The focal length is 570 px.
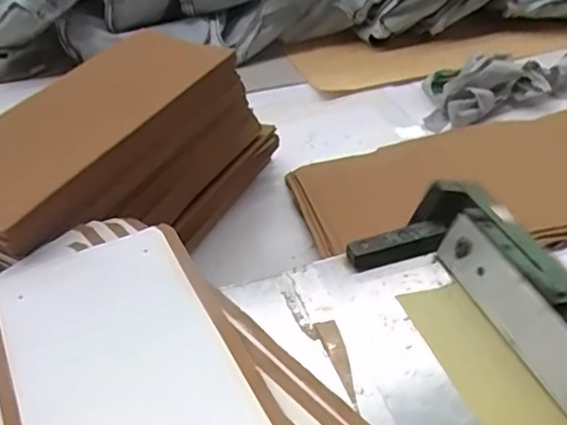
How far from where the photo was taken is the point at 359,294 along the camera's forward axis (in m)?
0.398

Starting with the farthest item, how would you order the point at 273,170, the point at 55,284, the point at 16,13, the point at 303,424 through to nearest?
the point at 16,13 > the point at 273,170 > the point at 55,284 > the point at 303,424

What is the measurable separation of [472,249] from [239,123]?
311mm

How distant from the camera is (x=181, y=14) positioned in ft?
3.010

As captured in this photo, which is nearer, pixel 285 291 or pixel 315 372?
pixel 315 372

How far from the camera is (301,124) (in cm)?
77.2

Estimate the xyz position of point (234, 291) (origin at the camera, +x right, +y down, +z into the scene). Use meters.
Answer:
(-0.034, 0.056, 0.400)

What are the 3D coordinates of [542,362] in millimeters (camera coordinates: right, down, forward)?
(153, 89, 344)

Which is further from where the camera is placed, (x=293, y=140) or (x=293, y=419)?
(x=293, y=140)

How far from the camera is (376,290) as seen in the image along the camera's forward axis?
15.84 inches

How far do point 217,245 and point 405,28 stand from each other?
0.511 metres

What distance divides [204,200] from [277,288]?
208mm

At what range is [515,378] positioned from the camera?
0.354 metres

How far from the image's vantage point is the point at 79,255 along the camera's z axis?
408 millimetres

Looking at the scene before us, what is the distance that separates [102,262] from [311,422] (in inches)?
7.18

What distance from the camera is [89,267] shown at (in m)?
0.396

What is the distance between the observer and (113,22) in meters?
0.852

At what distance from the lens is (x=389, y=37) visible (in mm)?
915

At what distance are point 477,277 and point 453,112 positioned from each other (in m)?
0.402

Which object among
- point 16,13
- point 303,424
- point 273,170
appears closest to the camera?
point 303,424

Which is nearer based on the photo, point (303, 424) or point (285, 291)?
point (303, 424)

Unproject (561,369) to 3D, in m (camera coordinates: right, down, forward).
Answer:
(0.159, 0.090, 0.334)
